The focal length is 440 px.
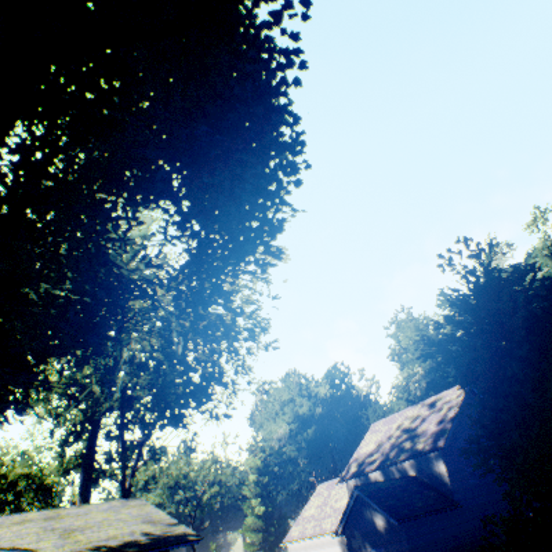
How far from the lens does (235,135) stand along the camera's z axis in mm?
10724

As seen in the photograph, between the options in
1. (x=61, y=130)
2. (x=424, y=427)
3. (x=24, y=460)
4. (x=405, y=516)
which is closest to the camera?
(x=61, y=130)

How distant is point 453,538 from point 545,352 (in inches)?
863

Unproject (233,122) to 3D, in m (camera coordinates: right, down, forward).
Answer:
(-0.98, -3.82, 11.44)

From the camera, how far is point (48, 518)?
55.0ft

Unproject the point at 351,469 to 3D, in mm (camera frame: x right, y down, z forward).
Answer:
(6168, 15783, 34717)

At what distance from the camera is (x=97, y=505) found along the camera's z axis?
18304 mm

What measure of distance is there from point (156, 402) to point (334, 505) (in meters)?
18.0

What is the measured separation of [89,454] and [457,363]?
2366cm

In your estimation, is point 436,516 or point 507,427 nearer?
point 507,427

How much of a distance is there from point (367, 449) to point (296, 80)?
3193cm

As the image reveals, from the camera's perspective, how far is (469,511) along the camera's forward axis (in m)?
26.0

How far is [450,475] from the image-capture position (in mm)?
26717

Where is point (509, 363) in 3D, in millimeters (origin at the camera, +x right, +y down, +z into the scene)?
(4884, 1831, 8579)

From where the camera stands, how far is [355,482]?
33.5 metres

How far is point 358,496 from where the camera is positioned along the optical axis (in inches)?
1035

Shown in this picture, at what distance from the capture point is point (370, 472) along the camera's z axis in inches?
1253

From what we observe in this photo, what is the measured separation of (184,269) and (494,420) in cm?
945

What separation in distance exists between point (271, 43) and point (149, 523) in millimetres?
15351

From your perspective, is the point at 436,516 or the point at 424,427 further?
the point at 424,427

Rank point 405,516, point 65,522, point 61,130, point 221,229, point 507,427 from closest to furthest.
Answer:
point 507,427, point 221,229, point 61,130, point 65,522, point 405,516

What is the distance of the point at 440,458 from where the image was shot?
89.2 ft
